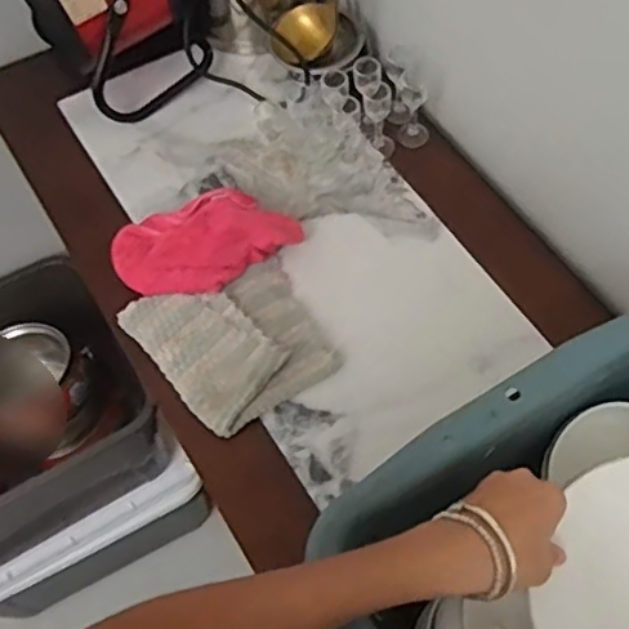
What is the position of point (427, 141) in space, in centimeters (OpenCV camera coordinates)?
(13.4, -20.3, 86.3)

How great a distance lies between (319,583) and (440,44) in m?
0.627

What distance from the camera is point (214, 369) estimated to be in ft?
2.257

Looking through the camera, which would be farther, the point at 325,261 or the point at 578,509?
the point at 325,261

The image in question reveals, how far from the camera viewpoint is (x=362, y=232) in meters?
0.795

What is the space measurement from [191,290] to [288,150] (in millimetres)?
224

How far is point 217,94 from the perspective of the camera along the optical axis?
923 mm

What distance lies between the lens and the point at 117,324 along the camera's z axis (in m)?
0.744

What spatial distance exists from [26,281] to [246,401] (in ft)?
2.349

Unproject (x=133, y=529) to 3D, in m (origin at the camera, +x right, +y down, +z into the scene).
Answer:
(-0.310, 0.374, 1.285)

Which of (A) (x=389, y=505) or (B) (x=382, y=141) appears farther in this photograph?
(B) (x=382, y=141)

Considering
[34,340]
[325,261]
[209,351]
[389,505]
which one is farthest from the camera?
[34,340]

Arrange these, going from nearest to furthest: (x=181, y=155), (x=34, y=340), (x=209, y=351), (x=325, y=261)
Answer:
(x=209, y=351) < (x=325, y=261) < (x=181, y=155) < (x=34, y=340)

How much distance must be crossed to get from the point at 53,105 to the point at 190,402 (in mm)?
458

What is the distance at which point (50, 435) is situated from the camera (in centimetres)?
121.6

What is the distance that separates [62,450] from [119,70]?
24.74 inches

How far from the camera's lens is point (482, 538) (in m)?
0.405

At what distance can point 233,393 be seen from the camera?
67.0 centimetres

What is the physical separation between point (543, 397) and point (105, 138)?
0.631 meters

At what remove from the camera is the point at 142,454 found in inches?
52.03

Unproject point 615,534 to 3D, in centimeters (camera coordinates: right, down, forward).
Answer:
(21.6, 15.8, 49.0)

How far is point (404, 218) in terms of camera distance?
802 mm
